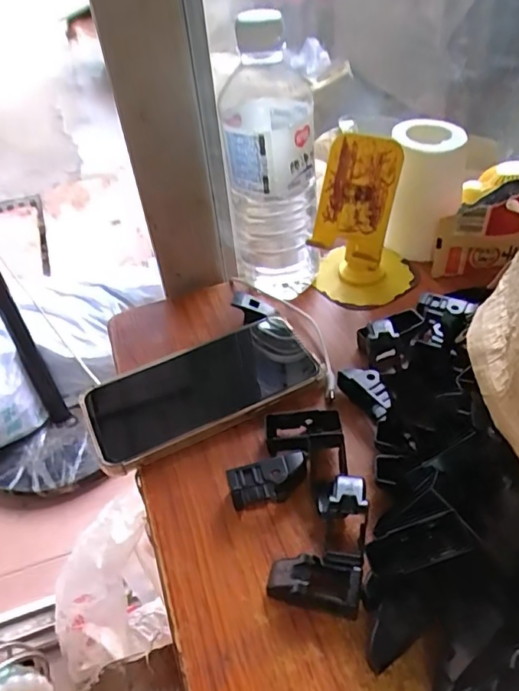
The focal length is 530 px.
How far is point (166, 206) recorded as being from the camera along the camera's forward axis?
496mm

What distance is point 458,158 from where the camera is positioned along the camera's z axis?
1.490ft

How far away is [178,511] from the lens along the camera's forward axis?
1.082 feet

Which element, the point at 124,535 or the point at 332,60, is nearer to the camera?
the point at 124,535

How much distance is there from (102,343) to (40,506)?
34.8 cm

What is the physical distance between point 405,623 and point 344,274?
0.304 metres

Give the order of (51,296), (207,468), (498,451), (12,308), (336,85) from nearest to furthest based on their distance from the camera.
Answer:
1. (498,451)
2. (207,468)
3. (12,308)
4. (51,296)
5. (336,85)

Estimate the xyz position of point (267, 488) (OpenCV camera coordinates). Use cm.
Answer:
(0.5, 8.9, 32.9)

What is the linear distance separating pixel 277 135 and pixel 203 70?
3.97 inches

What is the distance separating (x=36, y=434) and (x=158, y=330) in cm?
78.3

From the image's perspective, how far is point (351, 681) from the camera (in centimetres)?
25.5

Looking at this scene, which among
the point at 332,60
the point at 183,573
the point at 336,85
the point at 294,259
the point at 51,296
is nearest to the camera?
the point at 183,573

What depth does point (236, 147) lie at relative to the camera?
397mm

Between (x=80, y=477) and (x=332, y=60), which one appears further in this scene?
(x=332, y=60)

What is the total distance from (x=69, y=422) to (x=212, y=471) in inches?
34.27

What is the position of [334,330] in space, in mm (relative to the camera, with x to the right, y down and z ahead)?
(68, -14, 476)

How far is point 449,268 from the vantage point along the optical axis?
480 millimetres

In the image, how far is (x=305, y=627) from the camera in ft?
0.900

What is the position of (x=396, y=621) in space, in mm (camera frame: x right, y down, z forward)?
(68, 136, 258)

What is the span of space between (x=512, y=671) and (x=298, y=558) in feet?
0.365

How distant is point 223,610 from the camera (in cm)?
28.2

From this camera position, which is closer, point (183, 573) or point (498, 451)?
point (498, 451)

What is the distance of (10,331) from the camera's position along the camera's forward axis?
1034 mm
